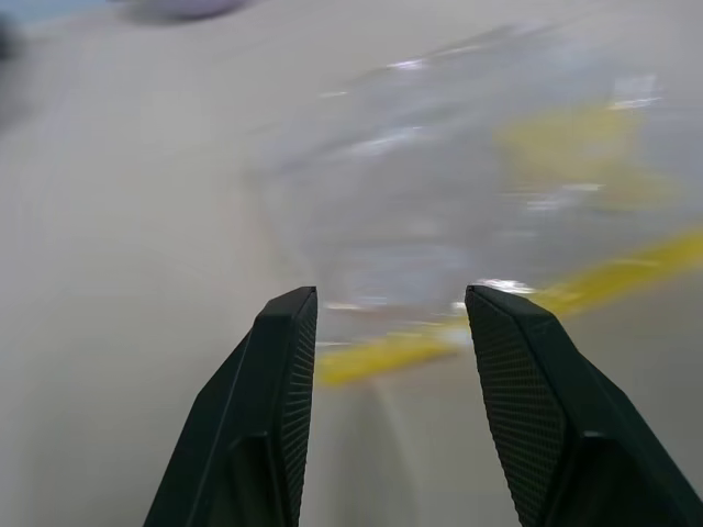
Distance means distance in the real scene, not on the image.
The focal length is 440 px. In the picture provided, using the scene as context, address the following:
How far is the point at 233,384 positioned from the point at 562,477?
0.050 meters

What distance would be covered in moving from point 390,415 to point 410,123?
0.166 m

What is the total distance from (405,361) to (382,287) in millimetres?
36

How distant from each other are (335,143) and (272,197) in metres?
0.050

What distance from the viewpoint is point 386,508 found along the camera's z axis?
10.8cm

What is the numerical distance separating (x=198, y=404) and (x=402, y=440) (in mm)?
76

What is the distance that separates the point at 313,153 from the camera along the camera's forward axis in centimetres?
23.0

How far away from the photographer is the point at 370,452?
0.396 feet

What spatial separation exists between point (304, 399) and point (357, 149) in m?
0.175

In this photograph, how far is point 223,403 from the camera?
0.206 ft

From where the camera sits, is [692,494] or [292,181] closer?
[692,494]

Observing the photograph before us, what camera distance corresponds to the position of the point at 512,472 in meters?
0.075

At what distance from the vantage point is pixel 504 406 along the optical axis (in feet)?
0.252

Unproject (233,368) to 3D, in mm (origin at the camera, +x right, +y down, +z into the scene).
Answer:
(-19, 16, 67)

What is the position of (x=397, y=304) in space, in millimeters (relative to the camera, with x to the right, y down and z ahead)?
(16, 14, 159)

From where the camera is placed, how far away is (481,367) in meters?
0.091

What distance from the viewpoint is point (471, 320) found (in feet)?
0.335

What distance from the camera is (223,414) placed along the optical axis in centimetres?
6.2

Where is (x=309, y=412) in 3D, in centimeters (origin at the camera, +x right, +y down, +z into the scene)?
(-0.8, 2.7, 7.8)
